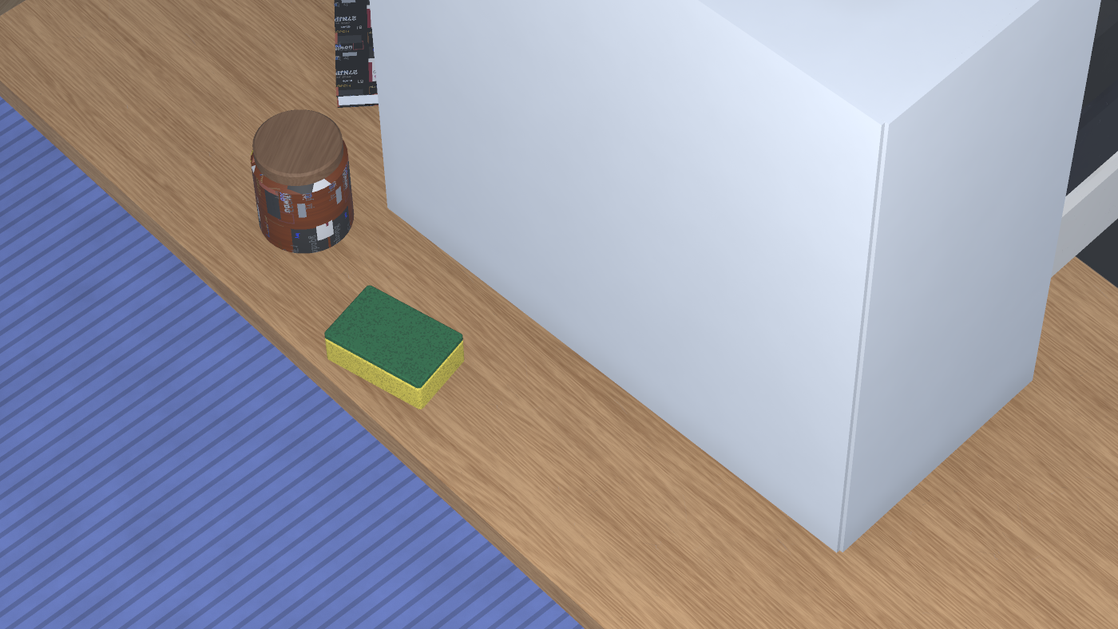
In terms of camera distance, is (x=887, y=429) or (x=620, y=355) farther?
(x=620, y=355)

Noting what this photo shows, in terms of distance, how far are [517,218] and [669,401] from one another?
7.54 inches

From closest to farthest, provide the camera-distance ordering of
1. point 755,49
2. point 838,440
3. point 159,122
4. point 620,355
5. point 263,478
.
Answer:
1. point 755,49
2. point 838,440
3. point 620,355
4. point 159,122
5. point 263,478

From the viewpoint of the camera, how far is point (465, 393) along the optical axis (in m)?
2.520

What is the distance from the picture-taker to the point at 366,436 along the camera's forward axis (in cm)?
329.5

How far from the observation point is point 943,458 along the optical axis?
8.100 ft

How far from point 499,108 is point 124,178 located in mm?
432

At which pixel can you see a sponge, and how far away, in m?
[394,346], 2.506 m

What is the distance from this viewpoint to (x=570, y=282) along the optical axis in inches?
97.56

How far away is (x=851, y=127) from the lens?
205.0 cm

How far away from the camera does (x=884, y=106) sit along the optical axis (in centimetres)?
203.3

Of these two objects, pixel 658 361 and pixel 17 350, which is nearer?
pixel 658 361

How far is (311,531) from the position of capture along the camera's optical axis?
3.220 metres

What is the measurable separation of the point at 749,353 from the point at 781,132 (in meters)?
0.266

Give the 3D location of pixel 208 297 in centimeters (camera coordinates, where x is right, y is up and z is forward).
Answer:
(-38.9, 1.9, 341.5)

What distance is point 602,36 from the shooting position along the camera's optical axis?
87.19 inches

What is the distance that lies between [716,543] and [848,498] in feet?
0.406

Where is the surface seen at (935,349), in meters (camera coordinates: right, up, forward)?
(0.283, -0.026, 2.318)
